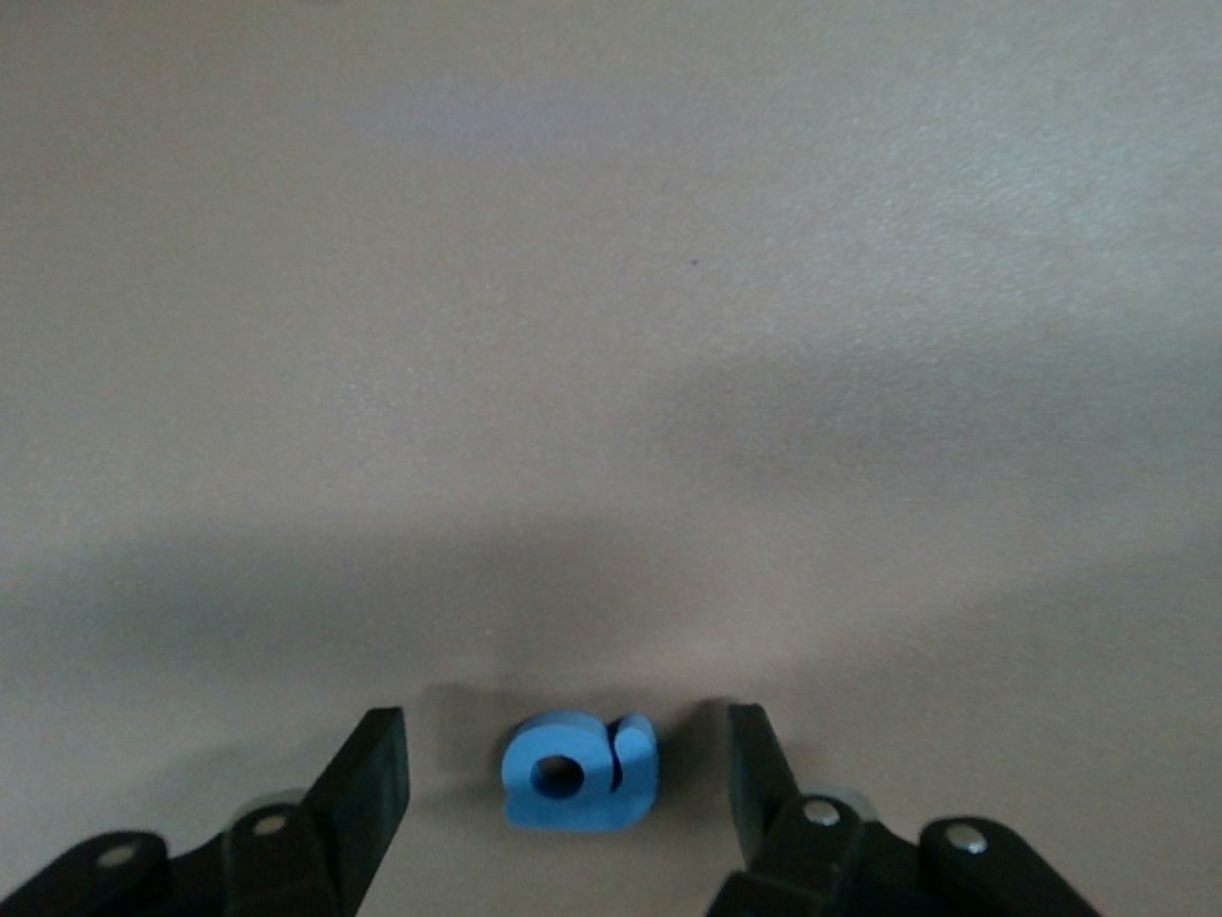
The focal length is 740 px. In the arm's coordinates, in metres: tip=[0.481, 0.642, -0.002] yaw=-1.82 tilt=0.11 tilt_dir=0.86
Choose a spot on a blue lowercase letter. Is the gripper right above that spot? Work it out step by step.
Blue lowercase letter: pixel (581, 774)
Where the gripper would land: (566, 730)
Error right in the image ~ 0.003 m
Error up in the image ~ -0.009 m
Image right, in the arm's axes = (cos(yaw), sin(yaw)) = (cos(-1.82), sin(-1.82)) = (-0.247, -0.969)
Image up, in the arm's axes = (-sin(yaw), cos(yaw)) = (0.969, -0.247)
Move = error right * image right + error up * image up = 0.003 * (-0.247, -0.969) + (-0.009) * (0.969, -0.247) = (-0.009, -0.001) m
Target = tip + move = (0.481, 0.642) + (-0.009, -0.001) = (0.472, 0.641) m
Distance to move = sqrt((-0.009)**2 + (-0.001)**2) = 0.009 m
Lined up (within 0.02 m)? 0.009 < 0.02, so yes
